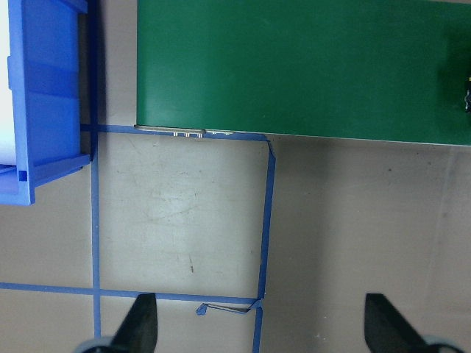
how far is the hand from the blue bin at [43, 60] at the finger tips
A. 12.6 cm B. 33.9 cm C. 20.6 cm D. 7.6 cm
B
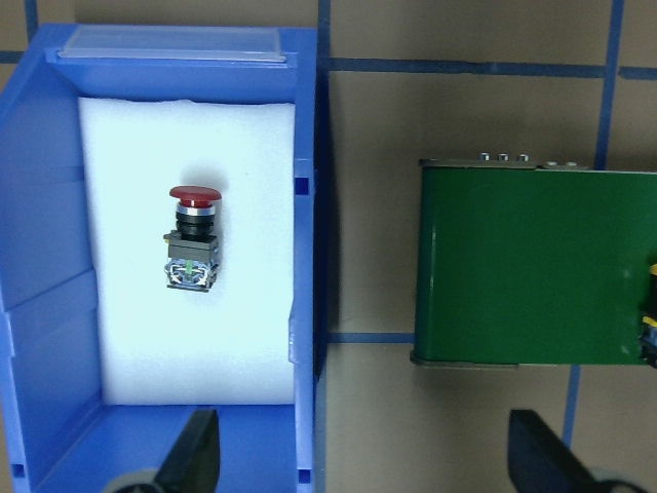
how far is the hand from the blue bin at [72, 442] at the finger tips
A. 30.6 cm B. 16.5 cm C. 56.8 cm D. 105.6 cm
A
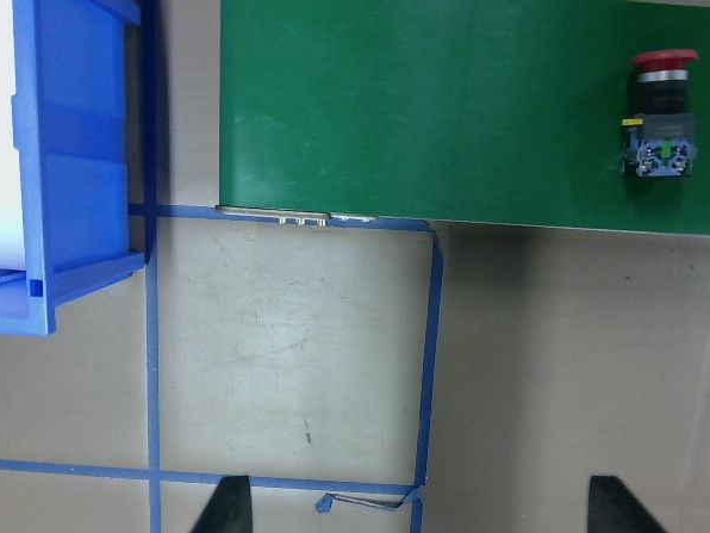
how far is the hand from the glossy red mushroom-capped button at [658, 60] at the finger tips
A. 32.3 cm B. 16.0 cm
A
